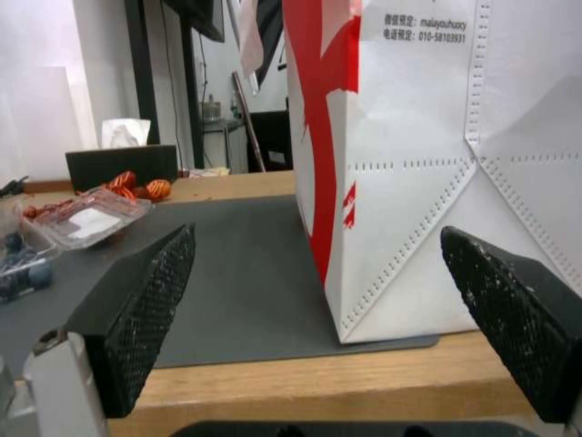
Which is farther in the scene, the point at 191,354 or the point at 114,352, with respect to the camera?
the point at 191,354

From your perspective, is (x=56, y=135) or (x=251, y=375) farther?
(x=56, y=135)

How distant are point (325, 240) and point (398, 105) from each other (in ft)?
0.299

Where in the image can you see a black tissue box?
[121,164]

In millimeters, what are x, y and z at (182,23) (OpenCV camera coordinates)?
(-482, -647, 1292)

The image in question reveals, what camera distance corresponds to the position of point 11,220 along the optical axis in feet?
1.446

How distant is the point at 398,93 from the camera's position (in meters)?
0.174

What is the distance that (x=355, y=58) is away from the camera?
6.58 inches

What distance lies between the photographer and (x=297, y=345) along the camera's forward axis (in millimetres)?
216

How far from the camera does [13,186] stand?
0.759 meters

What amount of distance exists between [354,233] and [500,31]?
0.407 feet

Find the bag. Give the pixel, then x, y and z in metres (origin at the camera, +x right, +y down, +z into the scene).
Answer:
(425, 182), at (0.085, -0.017, 0.187)

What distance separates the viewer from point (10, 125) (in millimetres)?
775

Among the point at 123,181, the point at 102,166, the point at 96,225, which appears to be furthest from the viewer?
the point at 102,166

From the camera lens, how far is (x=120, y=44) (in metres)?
0.903

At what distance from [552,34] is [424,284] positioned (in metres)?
0.136

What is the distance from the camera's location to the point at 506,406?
18.2 cm

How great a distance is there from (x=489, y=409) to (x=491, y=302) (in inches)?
5.07

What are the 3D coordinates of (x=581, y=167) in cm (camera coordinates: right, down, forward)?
(18.8, -2.5, 18.8)
